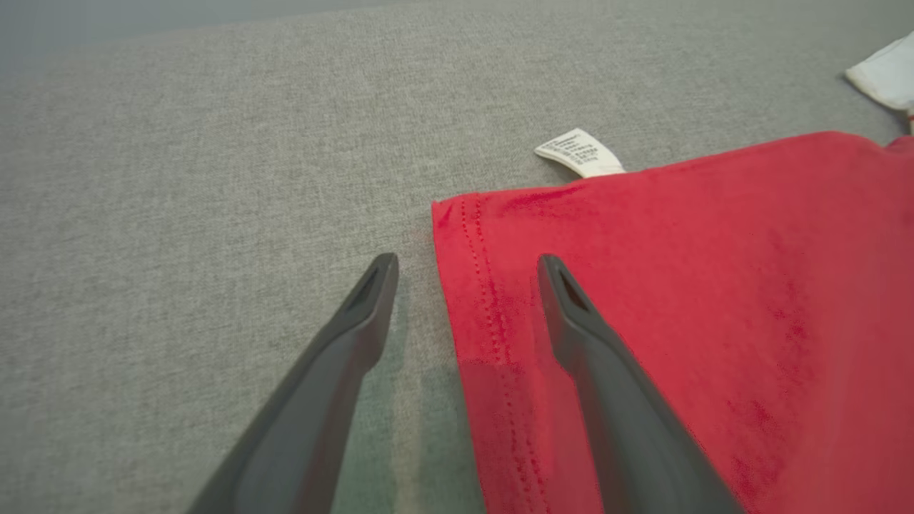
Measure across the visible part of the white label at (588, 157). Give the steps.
Physical span ~ 3.1 cm
Endpoints: (553, 139), (620, 173)
Span in pixels = sqrt((620 - 553)**2 + (173 - 139)**2) = 75 px
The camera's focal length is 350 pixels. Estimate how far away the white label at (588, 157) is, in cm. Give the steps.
Depth = focal length * physical span / span in pixels = 350 * 3.1 / 75 = 14.5 cm
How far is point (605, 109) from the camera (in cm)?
16.1
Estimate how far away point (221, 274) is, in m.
0.118
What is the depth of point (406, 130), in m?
0.149
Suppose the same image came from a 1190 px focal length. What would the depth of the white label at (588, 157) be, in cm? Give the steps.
Depth = focal length * physical span / span in pixels = 1190 * 3.1 / 75 = 49.2 cm
